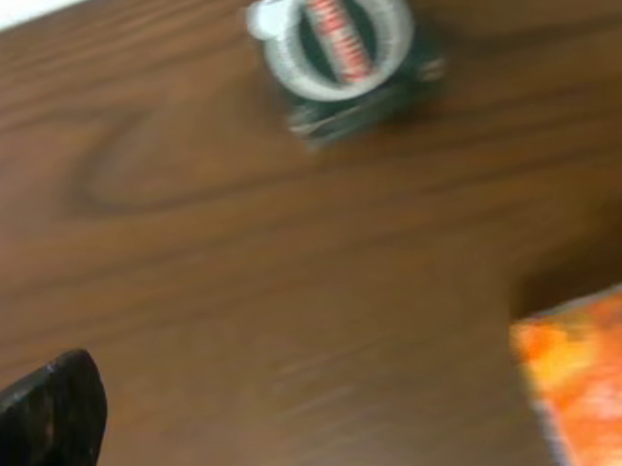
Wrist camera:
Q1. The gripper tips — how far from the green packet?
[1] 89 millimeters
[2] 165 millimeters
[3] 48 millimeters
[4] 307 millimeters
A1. 2

